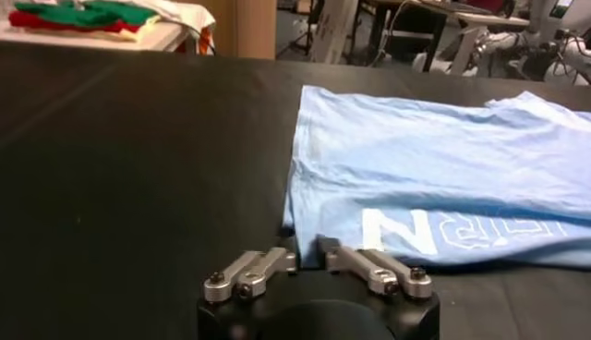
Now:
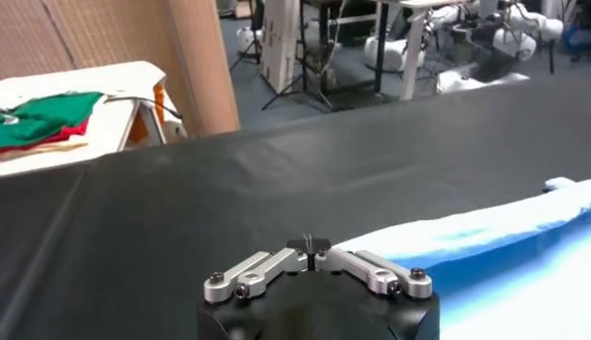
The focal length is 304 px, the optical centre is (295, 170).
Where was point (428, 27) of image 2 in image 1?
[480, 48]
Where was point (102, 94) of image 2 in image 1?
[156, 13]
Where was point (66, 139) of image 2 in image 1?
[118, 31]
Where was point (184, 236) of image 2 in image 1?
[193, 106]
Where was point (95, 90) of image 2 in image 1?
[152, 8]
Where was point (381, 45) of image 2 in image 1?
[429, 60]
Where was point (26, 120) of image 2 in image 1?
[90, 10]
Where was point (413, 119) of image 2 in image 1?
[427, 84]
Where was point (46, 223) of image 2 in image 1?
[85, 76]
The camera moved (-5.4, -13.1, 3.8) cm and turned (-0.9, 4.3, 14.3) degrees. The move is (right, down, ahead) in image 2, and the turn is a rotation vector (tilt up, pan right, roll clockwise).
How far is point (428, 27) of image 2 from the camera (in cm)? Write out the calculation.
Same point in image 1: (480, 48)
Lens distortion: small
With the camera's turn undone = (480, 48) rotated by (0.9, -4.3, -14.3) degrees = (417, 9)
Disparity in y = 9 - 27 = -18 px
Pixels from centre = 9 - 170 = -161 px
Depth = (focal length × move down - pixels from centre × move ahead) / disparity = (304 × (-13.1) - (-161) × 3.8) / (-18) = (-3982.4 - (-611.8)) / (-18) = -3370.6 / (-18) = 187.3 cm
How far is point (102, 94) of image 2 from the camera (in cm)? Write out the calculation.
Same point in image 1: (156, 13)
Lens distortion: small
With the camera's turn undone = (156, 13) rotated by (0.9, -4.3, -14.3) degrees = (89, 44)
Disparity in y = 44 - 94 = -50 px
Pixels from centre = 44 - 170 = -126 px
Depth = (focal length × move down - pixels from centre × move ahead) / disparity = (304 × (-13.1) - (-126) × 3.8) / (-50) = (-3982.4 - (-478.8)) / (-50) = -3503.6 / (-50) = 70.1 cm
